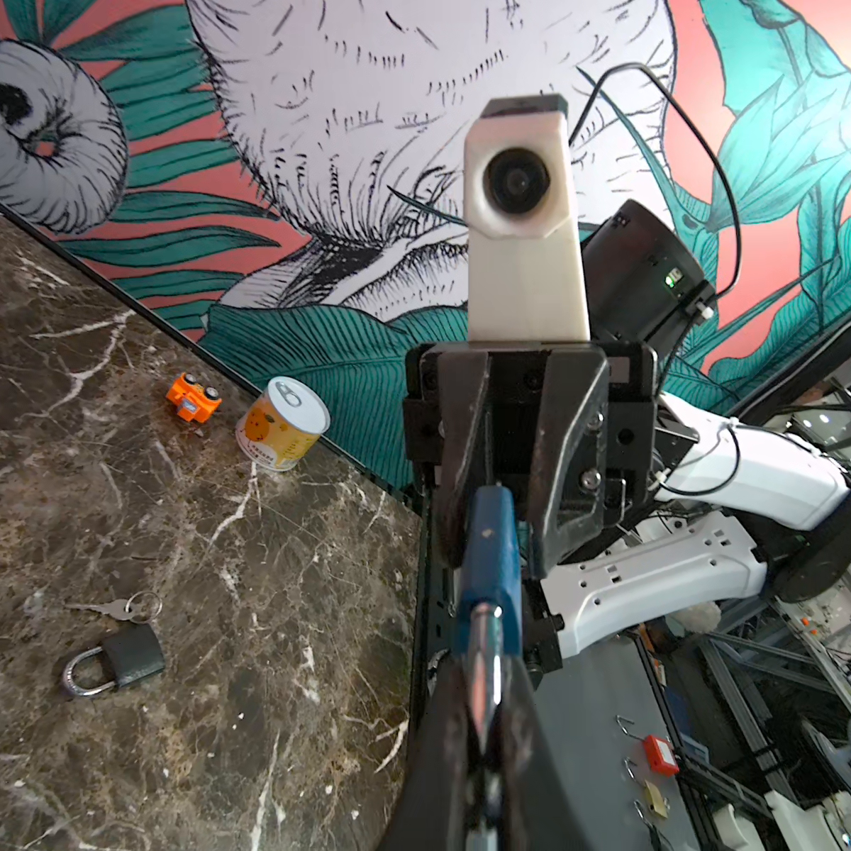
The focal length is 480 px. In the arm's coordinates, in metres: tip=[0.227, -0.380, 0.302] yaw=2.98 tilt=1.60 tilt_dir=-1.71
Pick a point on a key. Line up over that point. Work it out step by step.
Key: at (108, 608)
Spot straight below the gripper: (475, 686)
Offset right in the image ≈ -0.075 m
Offset up in the image ≈ 0.180 m
Image right, in the arm's axes = (cos(yaw), sin(yaw)) = (cos(2.98), sin(2.98)) = (-0.987, 0.161)
Image up, in the arm's axes = (-sin(yaw), cos(yaw)) = (-0.161, -0.987)
Move = offset right × image right + offset up × image up = -0.075 × (-0.987, 0.161) + 0.180 × (-0.161, -0.987) = (0.045, -0.190) m
Goal = tip + move = (0.227, -0.380) + (0.045, -0.190) = (0.272, -0.570) m
Distance to move = √(0.045² + (-0.190)²) = 0.195 m
Lined up before the move (within 0.02 m)? 0.195 ≥ 0.02, so no
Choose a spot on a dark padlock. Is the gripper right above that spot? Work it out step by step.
Dark padlock: at (126, 657)
Spot straight below the gripper: (475, 686)
Offset right in the image ≈ -0.048 m
Offset up in the image ≈ 0.151 m
Image right, in the arm's axes = (cos(yaw), sin(yaw)) = (cos(2.98), sin(2.98)) = (-0.987, 0.161)
Image up, in the arm's axes = (-sin(yaw), cos(yaw)) = (-0.161, -0.987)
Move = offset right × image right + offset up × image up = -0.048 × (-0.987, 0.161) + 0.151 × (-0.161, -0.987) = (0.023, -0.157) m
Goal = tip + move = (0.227, -0.380) + (0.023, -0.157) = (0.250, -0.537) m
Distance to move = √(0.023² + (-0.157)²) = 0.159 m
Lined up (within 0.02 m)? 0.159 ≥ 0.02, so no
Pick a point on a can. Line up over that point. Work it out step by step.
Can: at (286, 423)
Spot straight below the gripper: (475, 686)
Offset right in the image ≈ -0.056 m
Offset up in the image ≈ 0.375 m
Image right, in the arm's axes = (cos(yaw), sin(yaw)) = (cos(2.98), sin(2.98)) = (-0.987, 0.161)
Image up, in the arm's axes = (-sin(yaw), cos(yaw)) = (-0.161, -0.987)
Move = offset right × image right + offset up × image up = -0.056 × (-0.987, 0.161) + 0.375 × (-0.161, -0.987) = (-0.005, -0.379) m
Goal = tip + move = (0.227, -0.380) + (-0.005, -0.379) = (0.222, -0.759) m
Distance to move = √((-0.005)² + (-0.379)²) = 0.379 m
Lined up before the move (within 0.02 m)? 0.379 ≥ 0.02, so no
